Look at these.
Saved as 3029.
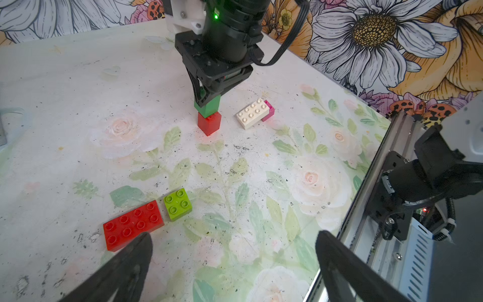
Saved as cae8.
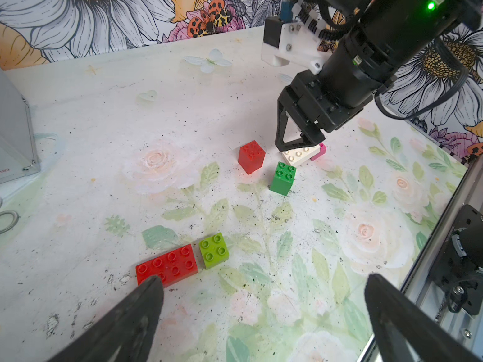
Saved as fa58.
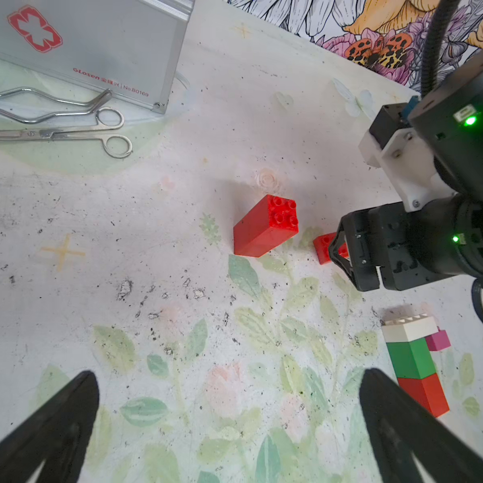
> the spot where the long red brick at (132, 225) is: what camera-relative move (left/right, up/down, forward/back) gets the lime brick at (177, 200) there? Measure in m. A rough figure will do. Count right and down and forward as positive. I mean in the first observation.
[-0.05, 0.02, -0.02]
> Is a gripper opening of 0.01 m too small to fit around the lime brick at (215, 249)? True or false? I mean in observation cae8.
True.
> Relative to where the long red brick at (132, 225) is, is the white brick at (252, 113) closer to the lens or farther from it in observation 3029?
farther
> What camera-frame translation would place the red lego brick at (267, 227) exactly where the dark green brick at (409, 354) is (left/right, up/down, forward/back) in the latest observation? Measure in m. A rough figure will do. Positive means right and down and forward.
[0.18, 0.14, 0.08]
